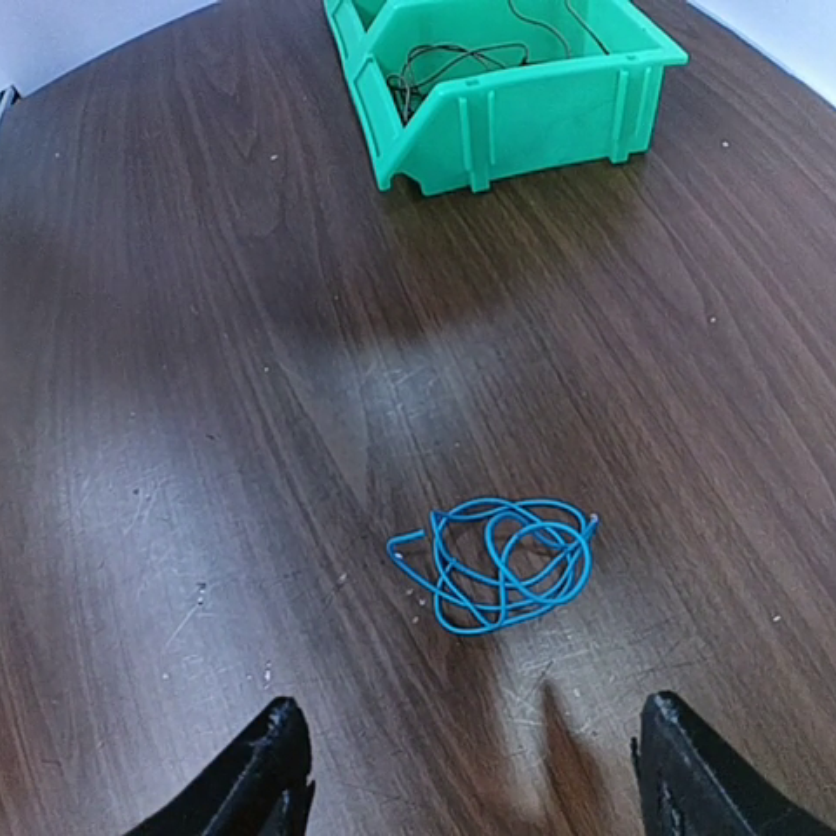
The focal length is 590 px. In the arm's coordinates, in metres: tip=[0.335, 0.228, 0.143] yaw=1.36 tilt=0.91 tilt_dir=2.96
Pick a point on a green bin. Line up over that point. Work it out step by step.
Green bin: at (554, 86)
Where the gripper would land: (488, 719)
Error right in the picture ≈ 0.044 m
Error up in the picture ≈ 0.283 m
Picture right, in the arm's axes = (cos(yaw), sin(yaw)) = (cos(1.36), sin(1.36)) = (0.209, 0.978)
Picture up, in the arm's axes = (-sin(yaw), cos(yaw)) = (-0.978, 0.209)
Move = error right · picture right + error up · picture up = 0.044 · (0.209, 0.978) + 0.283 · (-0.978, 0.209) = (-0.268, 0.102) m
Target = tip + move = (0.335, 0.228) + (-0.268, 0.102) = (0.067, 0.330) m
Distance to move = √((-0.268)² + 0.102²) = 0.287 m
Lined up before the move (within 0.02 m)? 0.287 ≥ 0.02, so no
